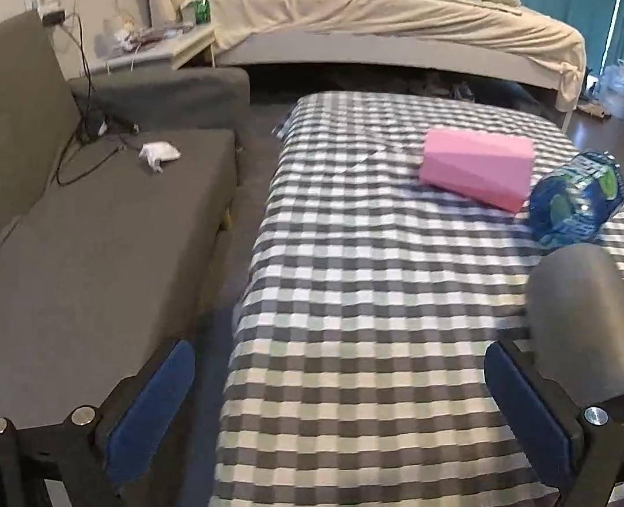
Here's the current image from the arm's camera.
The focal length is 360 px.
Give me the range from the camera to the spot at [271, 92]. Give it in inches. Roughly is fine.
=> 68 inches
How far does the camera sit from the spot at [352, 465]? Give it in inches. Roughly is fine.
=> 6 inches
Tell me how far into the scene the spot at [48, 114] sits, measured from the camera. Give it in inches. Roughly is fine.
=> 27 inches
